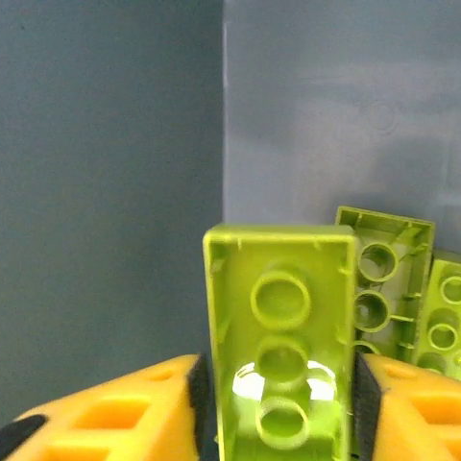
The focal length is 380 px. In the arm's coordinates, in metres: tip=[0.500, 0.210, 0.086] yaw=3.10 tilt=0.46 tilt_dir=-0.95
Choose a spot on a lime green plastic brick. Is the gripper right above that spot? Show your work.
Lime green plastic brick: pixel (279, 289)
Spot straight below the gripper: (279, 374)
Gap right in the image ≈ 0.002 m
Gap up in the image ≈ 0.023 m
Image right, in the arm's axes = (cos(yaw), sin(yaw)) = (cos(3.10), sin(3.10)) = (-0.999, 0.042)
Image up, in the arm's axes = (-sin(yaw), cos(yaw)) = (-0.042, -0.999)
Move = gap right × image right + gap up × image up = 0.002 × (-0.999, 0.042) + 0.023 × (-0.042, -0.999) = (-0.003, -0.023) m
Target = tip + move = (0.500, 0.210) + (-0.003, -0.023) = (0.497, 0.187) m
Distance to move = √((-0.003)² + (-0.023)²) = 0.023 m
Lined up (within 0.02 m)? 0.023 ≥ 0.02, so no
